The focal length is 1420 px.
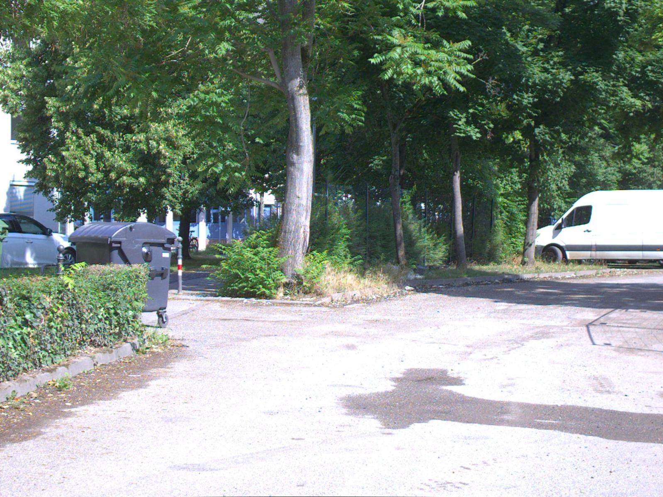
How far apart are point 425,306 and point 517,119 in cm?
1183

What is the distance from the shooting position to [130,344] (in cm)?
1547

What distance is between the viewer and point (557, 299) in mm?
30159

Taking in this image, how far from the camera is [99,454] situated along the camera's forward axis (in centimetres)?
965

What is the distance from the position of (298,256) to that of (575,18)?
12.7 meters

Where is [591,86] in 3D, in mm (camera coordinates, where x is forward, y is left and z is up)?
(35165, -6411, 3973)

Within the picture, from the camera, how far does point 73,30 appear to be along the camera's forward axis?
46.5 ft

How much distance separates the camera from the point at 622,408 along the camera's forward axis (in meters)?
13.4

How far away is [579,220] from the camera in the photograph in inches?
1901

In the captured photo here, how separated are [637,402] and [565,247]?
3481cm

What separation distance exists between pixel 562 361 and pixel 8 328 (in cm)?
834

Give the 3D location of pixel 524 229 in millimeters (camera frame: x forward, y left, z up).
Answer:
(47678, -6451, 630)

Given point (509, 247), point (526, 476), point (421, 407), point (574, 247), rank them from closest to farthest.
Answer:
point (526, 476) < point (421, 407) < point (509, 247) < point (574, 247)

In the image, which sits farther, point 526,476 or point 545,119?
point 545,119

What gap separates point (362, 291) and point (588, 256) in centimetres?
2312

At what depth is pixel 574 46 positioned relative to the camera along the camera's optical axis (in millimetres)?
35133

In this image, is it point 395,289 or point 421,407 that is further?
point 395,289

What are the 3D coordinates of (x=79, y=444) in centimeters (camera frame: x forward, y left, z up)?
(1006, 179, -138)

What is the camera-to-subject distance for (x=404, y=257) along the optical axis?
109 ft

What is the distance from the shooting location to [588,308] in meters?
27.2

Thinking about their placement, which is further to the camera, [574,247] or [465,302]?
[574,247]

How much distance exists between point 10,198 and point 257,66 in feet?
106

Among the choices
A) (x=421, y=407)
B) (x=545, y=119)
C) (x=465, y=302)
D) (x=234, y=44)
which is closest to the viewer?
(x=421, y=407)
